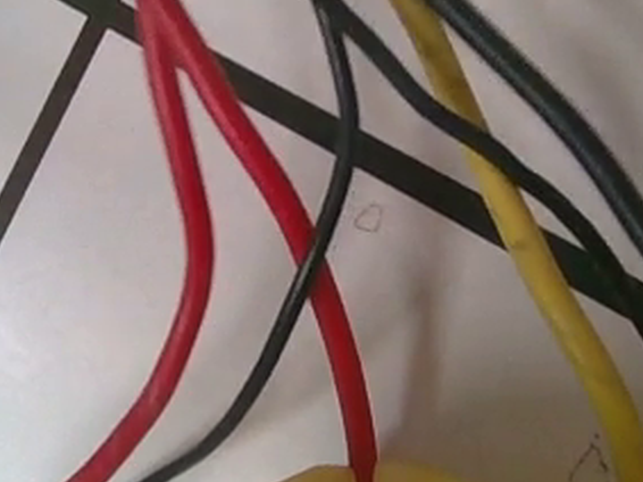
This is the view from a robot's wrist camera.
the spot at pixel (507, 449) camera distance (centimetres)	9.2
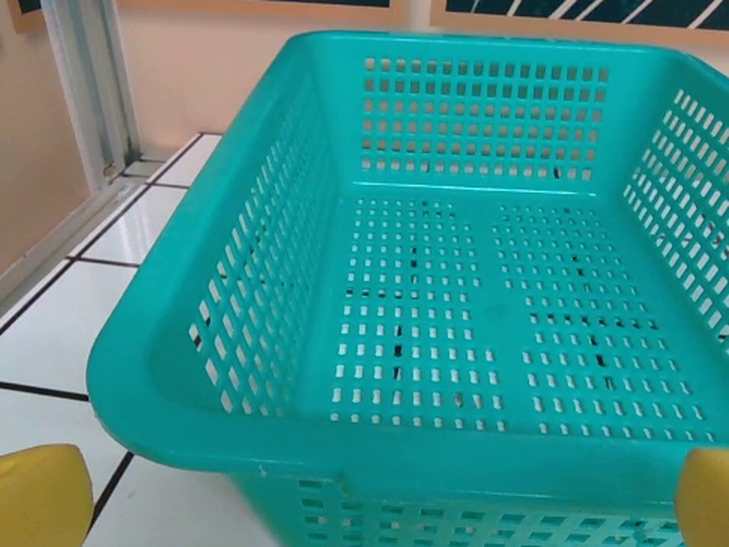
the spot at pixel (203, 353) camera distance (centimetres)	17.3
